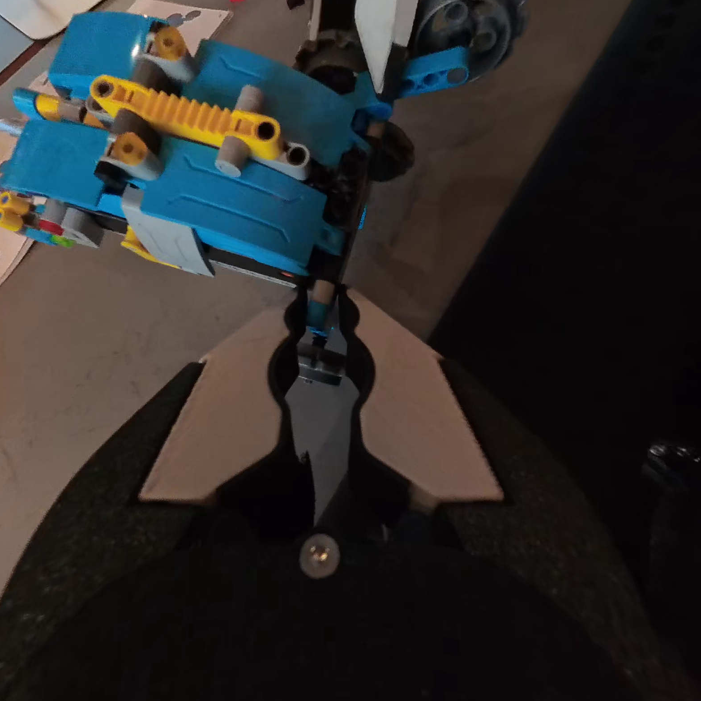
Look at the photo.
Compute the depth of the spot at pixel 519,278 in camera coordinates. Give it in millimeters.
188 millimetres.
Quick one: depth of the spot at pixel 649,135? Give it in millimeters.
203 millimetres.
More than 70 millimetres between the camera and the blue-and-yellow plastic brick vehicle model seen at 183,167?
Yep.
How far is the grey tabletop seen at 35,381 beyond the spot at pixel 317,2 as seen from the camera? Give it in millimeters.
70 millimetres.
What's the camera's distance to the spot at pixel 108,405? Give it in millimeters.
212 millimetres.
